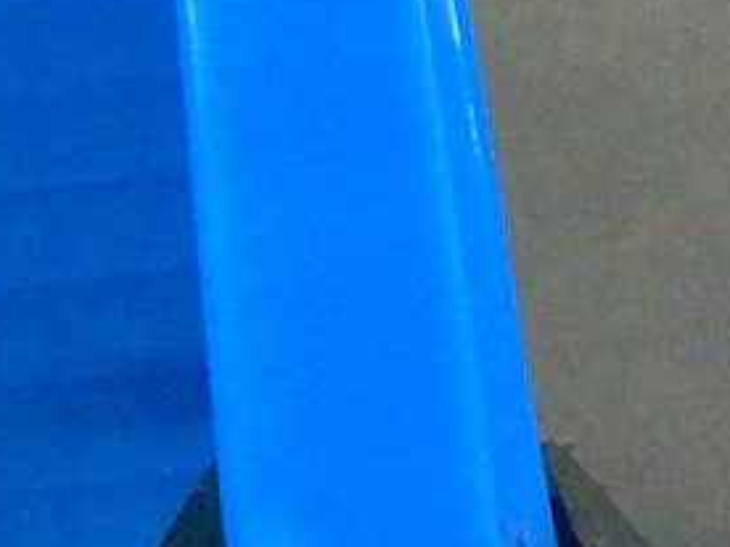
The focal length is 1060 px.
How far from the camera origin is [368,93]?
68mm

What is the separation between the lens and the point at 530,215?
592 mm

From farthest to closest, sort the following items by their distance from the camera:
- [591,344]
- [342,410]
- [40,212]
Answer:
1. [591,344]
2. [40,212]
3. [342,410]

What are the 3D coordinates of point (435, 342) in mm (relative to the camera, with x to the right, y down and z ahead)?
(4, 4, 67)

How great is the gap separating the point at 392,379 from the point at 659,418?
1.468 feet

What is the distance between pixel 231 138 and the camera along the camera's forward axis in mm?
68

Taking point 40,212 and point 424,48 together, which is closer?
point 424,48

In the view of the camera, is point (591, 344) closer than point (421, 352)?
No

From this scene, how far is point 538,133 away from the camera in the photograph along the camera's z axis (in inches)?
25.50

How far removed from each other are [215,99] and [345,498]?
0.027 meters

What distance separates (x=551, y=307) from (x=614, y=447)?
0.284ft

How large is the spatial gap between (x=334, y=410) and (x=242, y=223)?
13 mm

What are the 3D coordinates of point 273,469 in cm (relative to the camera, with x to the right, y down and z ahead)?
(-0.6, 1.2, 6.6)

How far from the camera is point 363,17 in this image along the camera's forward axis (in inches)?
2.73

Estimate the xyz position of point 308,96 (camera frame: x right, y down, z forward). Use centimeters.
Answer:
(-0.4, -1.2, 6.9)

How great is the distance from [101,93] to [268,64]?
0.174 metres

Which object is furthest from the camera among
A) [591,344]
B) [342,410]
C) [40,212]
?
[591,344]

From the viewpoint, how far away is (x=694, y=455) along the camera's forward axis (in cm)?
47.6

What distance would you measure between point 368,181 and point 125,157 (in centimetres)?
17.6

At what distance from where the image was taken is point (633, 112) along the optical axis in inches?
26.04

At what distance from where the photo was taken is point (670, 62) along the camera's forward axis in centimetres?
70.0

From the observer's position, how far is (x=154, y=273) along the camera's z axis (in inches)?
9.36
